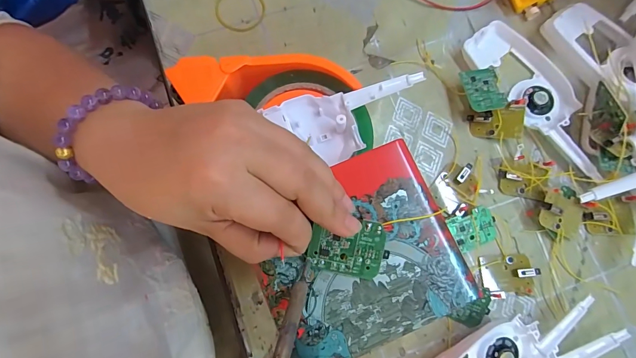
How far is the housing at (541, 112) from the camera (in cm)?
32.1
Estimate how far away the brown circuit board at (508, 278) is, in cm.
29.1
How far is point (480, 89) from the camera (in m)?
0.308
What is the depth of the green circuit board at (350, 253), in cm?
20.1
